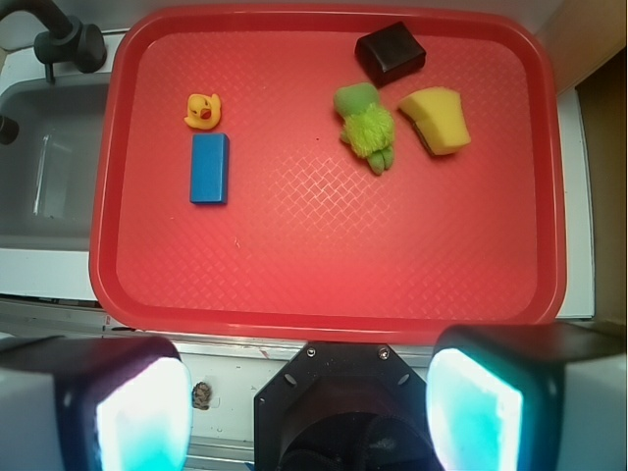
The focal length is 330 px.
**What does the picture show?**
A robot gripper is above a red tray holding a small yellow duck, a blue block, a dark block, a green plush toy and a yellow sponge-like piece.

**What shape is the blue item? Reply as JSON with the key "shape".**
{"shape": "rectangular"}

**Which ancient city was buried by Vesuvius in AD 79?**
Pompeii was buried when Mount Vesuvius erupted in AD 79.

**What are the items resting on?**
They are on a red plastic tray next to a grey sink.

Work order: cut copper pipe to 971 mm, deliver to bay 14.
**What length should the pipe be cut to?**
971 mm

**How far is it from the curved faucet located at (x=59, y=33) over to the black block located at (x=390, y=53)? Answer in a sentence.**
Going straight from the curved faucet located at (x=59, y=33) to the black block located at (x=390, y=53) covers 30.8cm.

**How far off is the green animal located at (x=366, y=124) from whoever took this picture? Answer in a sentence.**
From where the picture was taken, the green animal located at (x=366, y=124) is about 26.2cm away.

